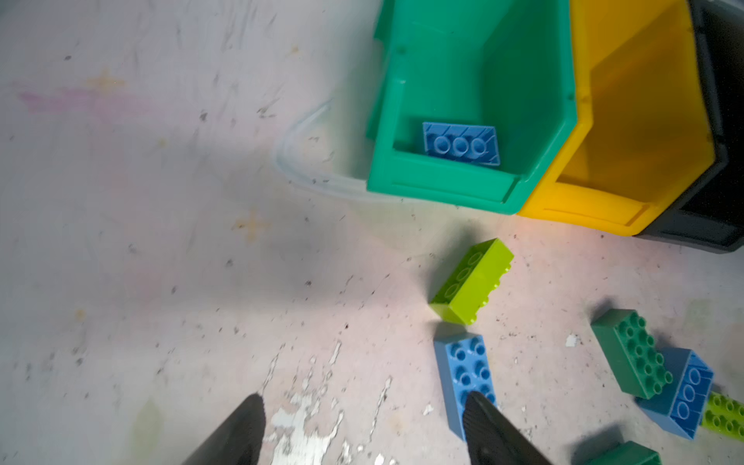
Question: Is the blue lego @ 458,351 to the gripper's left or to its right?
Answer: right

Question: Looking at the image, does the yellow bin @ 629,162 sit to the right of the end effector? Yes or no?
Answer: yes

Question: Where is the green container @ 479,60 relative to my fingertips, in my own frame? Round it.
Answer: right 5 inches; up 5 inches; forward 9 inches

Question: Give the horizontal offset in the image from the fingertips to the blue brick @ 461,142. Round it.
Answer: right 3 inches

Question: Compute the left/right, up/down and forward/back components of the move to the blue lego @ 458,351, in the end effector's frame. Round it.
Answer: right 3 inches; down 2 inches; forward 3 inches

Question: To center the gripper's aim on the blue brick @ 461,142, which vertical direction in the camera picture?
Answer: up

